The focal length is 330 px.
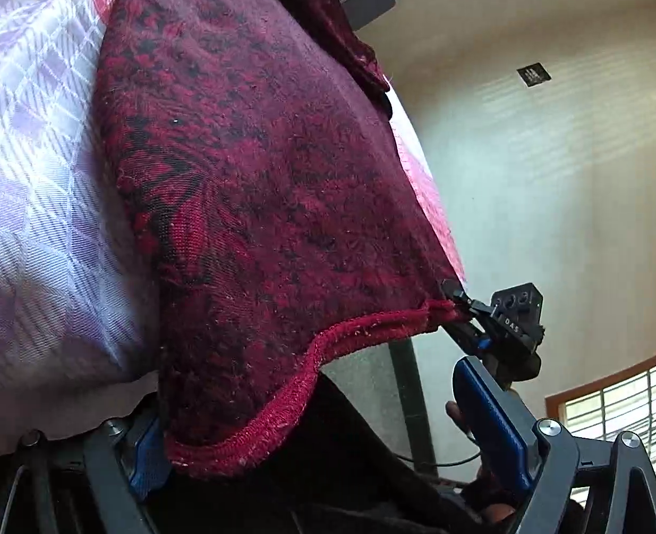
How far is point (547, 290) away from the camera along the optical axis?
1424 mm

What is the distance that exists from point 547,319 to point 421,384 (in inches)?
31.23

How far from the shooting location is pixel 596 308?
125.9 centimetres

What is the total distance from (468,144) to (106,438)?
2032 mm

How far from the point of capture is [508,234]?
5.132 ft

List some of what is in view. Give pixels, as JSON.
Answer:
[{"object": "dark red patterned garment", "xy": [254, 161]}]

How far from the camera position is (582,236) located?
1.334 metres

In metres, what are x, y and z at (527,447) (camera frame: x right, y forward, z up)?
(0.051, 0.063, -0.046)

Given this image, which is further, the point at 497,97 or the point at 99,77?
the point at 497,97

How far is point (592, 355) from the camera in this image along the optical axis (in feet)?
4.066

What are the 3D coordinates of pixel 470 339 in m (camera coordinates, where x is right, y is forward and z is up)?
(0.191, 0.404, -0.097)

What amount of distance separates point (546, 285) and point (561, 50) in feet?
5.173

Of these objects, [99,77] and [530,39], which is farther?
[530,39]

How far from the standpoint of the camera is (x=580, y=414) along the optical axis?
4.203 ft

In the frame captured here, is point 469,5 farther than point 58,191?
Yes

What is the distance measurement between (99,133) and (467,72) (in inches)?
89.97

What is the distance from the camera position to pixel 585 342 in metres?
1.275

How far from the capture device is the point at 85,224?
0.223ft
